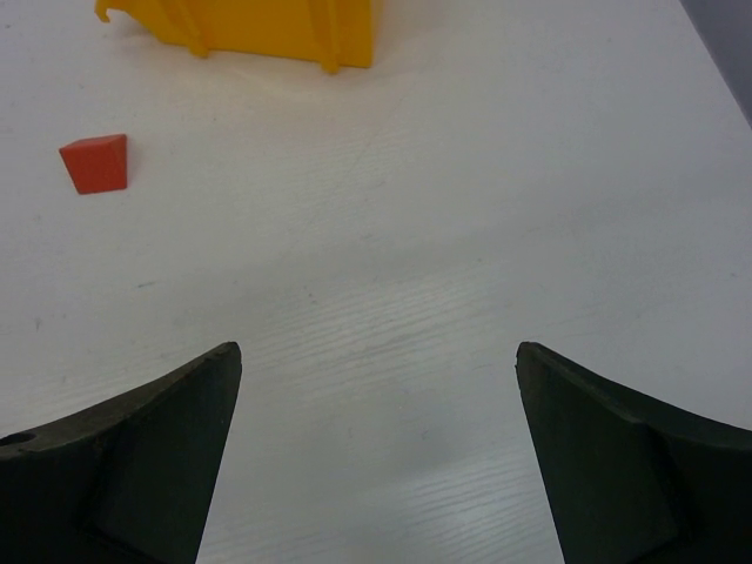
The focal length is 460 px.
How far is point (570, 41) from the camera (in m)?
0.313
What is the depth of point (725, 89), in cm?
30.5
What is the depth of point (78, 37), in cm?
30.9
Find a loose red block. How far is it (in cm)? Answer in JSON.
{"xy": [95, 162], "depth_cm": 27.3}
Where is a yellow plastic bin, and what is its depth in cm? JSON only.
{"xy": [247, 29], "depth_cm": 28.6}
